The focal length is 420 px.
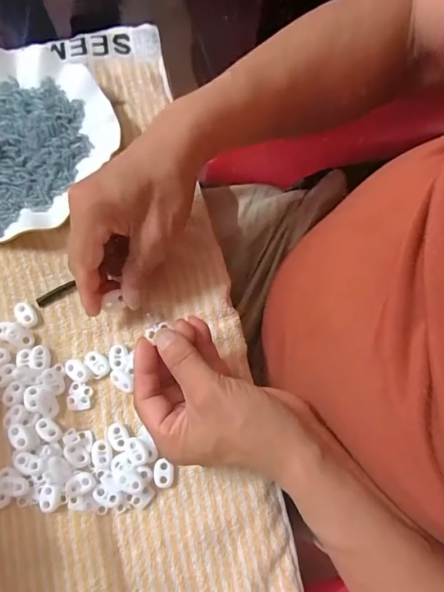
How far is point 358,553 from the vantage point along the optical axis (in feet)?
0.764

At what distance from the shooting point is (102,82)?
1.468 feet

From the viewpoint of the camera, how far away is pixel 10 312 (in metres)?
0.348

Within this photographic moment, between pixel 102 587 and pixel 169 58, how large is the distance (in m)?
1.513

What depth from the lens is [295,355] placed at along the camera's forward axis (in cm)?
29.4

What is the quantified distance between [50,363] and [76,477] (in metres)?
0.096

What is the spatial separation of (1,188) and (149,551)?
32.6cm

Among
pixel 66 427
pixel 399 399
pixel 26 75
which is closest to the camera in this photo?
pixel 399 399

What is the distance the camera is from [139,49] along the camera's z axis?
463mm

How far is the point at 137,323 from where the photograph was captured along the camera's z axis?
0.345 metres

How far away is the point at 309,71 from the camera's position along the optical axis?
354 millimetres

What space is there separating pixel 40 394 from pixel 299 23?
34.0 cm

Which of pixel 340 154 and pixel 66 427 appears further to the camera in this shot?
pixel 340 154

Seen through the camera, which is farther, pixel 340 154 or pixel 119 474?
pixel 340 154

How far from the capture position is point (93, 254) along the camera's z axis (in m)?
0.302

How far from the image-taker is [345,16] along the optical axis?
0.369 meters

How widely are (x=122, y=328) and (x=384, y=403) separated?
20.6 centimetres

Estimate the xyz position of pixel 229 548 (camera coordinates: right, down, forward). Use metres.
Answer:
(0.006, 0.190, 0.277)

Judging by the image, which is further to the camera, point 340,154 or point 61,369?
point 340,154

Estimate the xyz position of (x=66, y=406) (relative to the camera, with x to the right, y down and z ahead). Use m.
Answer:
(-0.125, 0.092, 0.317)

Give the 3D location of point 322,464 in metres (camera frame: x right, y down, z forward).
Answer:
(0.062, 0.106, 0.242)

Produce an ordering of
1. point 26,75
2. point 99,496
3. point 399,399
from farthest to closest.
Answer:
point 26,75, point 99,496, point 399,399

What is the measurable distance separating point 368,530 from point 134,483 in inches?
6.41
